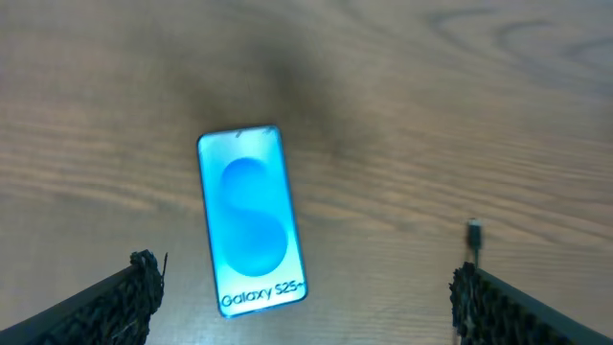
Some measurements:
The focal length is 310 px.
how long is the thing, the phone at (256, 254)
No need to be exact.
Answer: Roughly 16 centimetres.
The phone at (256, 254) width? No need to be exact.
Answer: Looks like 7 centimetres.
